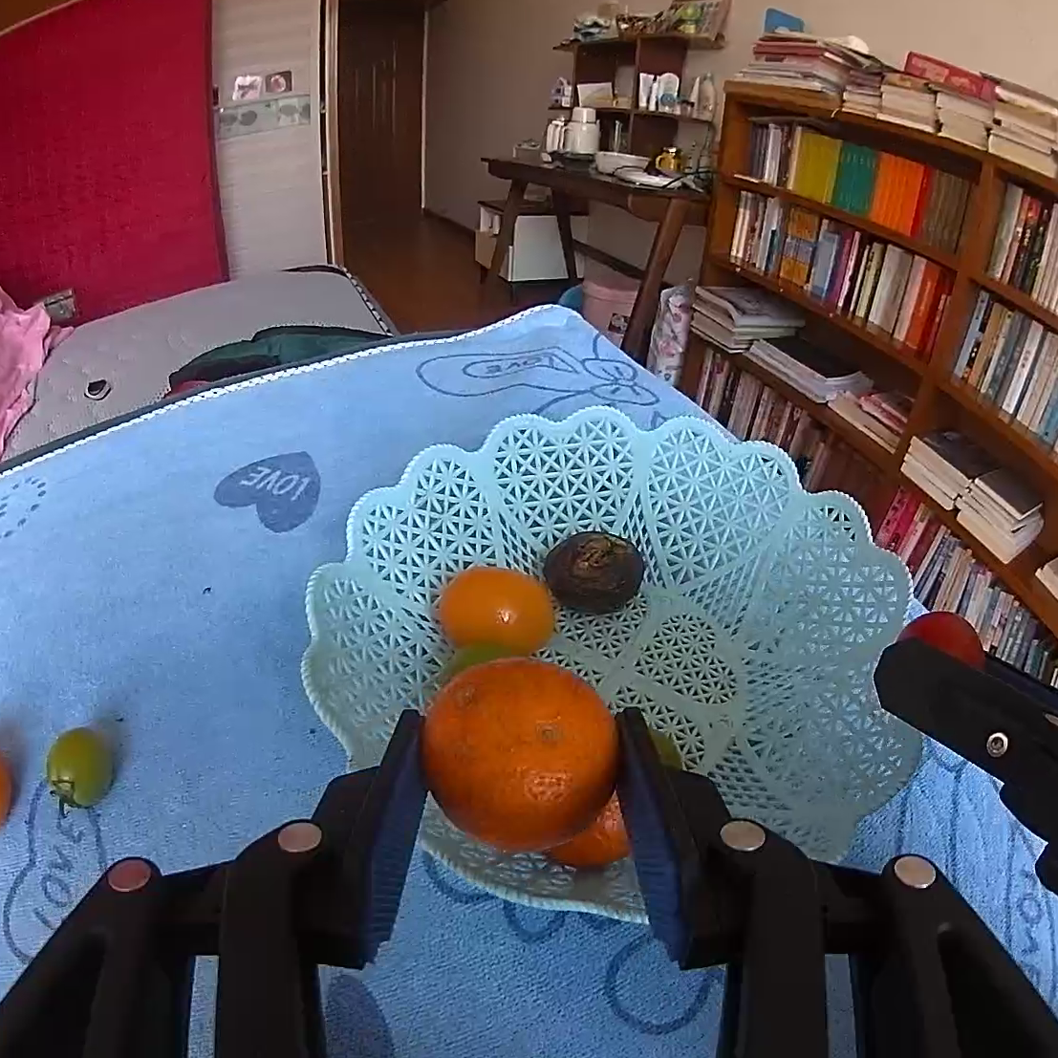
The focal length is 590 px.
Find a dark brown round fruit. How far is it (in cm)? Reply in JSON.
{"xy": [594, 571], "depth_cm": 23.5}
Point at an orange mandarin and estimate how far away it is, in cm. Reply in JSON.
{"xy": [523, 752], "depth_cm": 9.9}
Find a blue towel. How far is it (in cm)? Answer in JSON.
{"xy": [145, 594], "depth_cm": 24.7}
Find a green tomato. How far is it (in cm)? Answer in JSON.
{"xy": [80, 766], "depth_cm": 16.3}
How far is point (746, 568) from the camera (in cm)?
24.7
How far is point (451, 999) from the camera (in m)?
0.144
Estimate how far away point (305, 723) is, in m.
0.210
